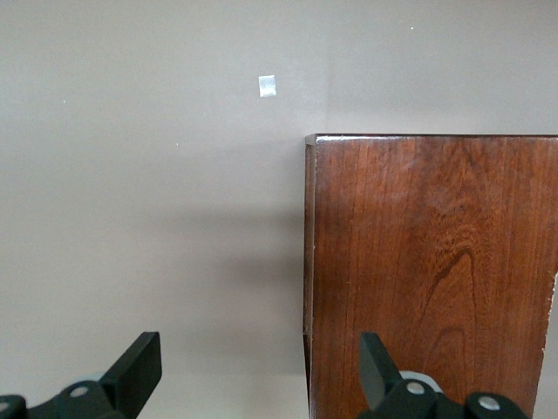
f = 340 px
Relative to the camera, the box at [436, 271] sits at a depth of 35.3 centimeters.
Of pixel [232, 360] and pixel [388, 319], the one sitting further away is pixel [232, 360].
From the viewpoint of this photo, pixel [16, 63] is 51.4 centimeters away.
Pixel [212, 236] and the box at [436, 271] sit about 35.0 centimeters from each other.
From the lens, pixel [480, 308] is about 36.1 centimeters away.
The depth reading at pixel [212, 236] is 56.5 centimeters.
